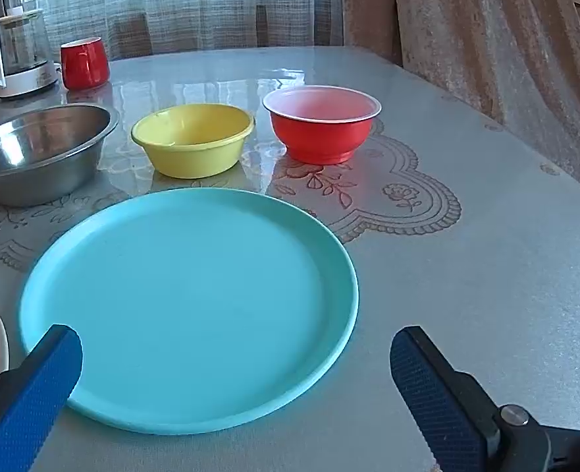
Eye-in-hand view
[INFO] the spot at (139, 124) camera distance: 362 millimetres
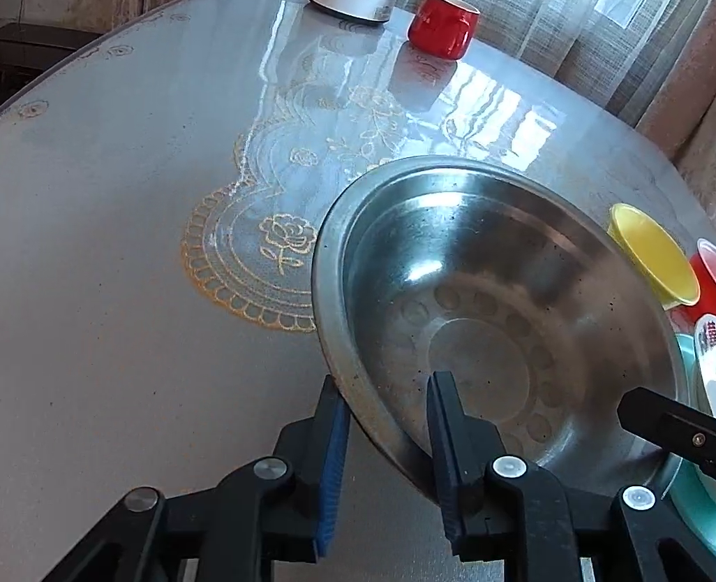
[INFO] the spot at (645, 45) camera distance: 830 millimetres
